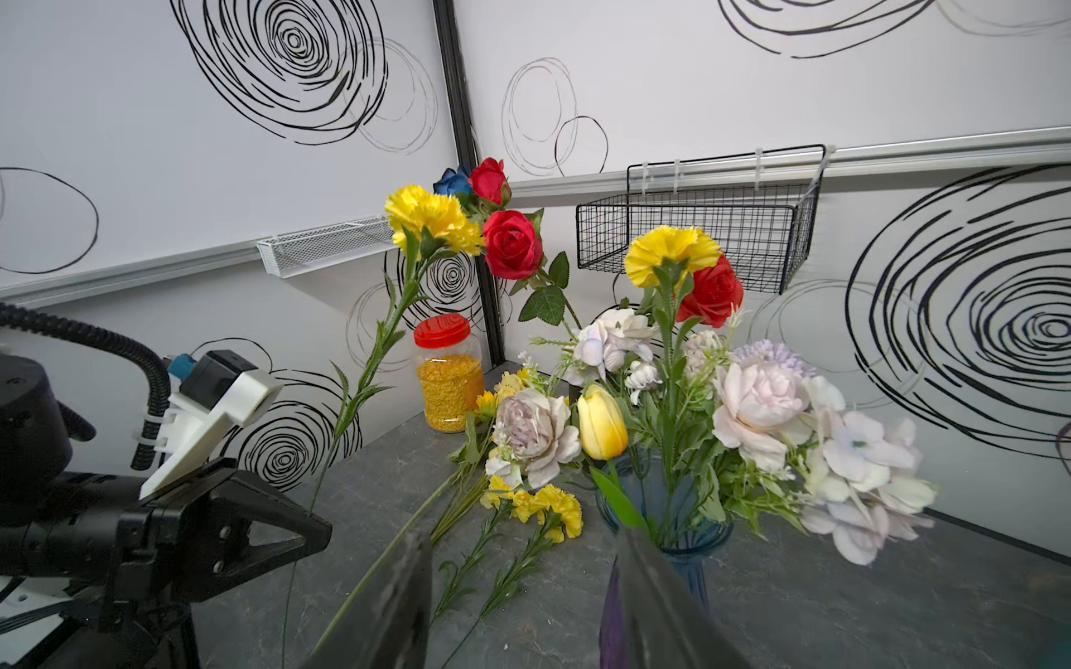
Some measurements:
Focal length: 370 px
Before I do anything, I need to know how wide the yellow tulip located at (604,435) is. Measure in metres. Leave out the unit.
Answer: 0.028
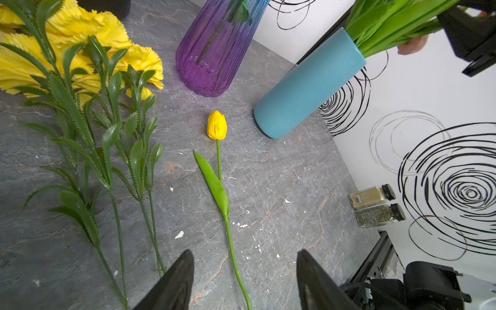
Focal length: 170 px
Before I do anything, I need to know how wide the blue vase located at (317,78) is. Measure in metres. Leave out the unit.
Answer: 0.082
